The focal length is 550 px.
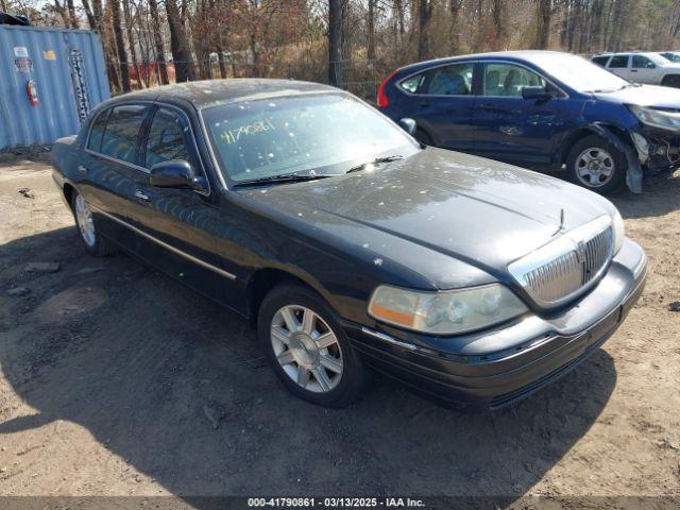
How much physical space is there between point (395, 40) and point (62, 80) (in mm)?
15976

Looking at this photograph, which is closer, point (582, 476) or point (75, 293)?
point (582, 476)

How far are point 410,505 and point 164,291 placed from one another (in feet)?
9.78

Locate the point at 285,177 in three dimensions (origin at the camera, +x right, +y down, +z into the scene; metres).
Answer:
(-0.34, -0.48, 3.46)

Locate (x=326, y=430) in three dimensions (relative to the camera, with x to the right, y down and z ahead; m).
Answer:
(-0.07, 0.94, 2.93)

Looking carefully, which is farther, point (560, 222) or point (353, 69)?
point (353, 69)

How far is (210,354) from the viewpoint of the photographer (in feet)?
12.2

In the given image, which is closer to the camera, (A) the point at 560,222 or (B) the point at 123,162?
(A) the point at 560,222

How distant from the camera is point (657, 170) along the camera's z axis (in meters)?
6.47

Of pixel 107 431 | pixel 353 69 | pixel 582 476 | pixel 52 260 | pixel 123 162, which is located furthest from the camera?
pixel 353 69

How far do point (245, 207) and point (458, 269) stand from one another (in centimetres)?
133

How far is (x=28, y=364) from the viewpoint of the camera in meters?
3.74

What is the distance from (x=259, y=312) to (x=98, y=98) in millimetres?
10474

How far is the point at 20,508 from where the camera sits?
2562mm

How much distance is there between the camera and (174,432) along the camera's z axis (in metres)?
2.99

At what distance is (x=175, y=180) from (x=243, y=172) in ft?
1.36

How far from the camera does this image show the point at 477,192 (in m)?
3.28

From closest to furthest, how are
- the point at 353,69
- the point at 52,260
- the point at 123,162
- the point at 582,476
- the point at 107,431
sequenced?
the point at 582,476 < the point at 107,431 < the point at 123,162 < the point at 52,260 < the point at 353,69

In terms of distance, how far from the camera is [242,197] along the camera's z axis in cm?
327

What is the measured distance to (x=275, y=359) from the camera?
3.23m

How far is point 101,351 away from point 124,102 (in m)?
2.11

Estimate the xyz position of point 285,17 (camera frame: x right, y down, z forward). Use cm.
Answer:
(-185, -802, 1859)

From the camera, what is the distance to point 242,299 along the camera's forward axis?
132 inches
